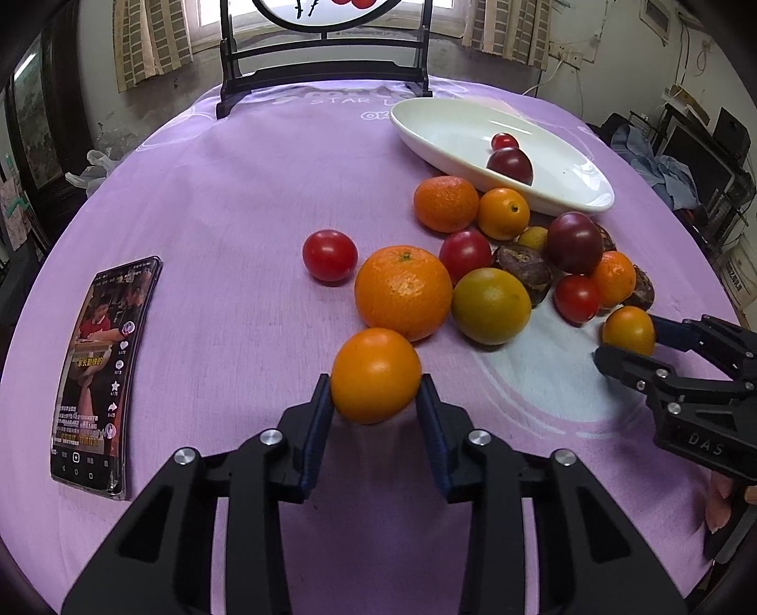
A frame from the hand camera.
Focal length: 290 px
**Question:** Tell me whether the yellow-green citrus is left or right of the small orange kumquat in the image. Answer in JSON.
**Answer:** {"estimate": "right"}

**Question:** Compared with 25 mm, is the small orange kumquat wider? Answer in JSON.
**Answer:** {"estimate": true}

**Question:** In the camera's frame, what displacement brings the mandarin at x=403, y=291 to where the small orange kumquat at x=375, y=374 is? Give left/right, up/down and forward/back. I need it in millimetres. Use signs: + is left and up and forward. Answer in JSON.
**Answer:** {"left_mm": 11, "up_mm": -30, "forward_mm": -18}

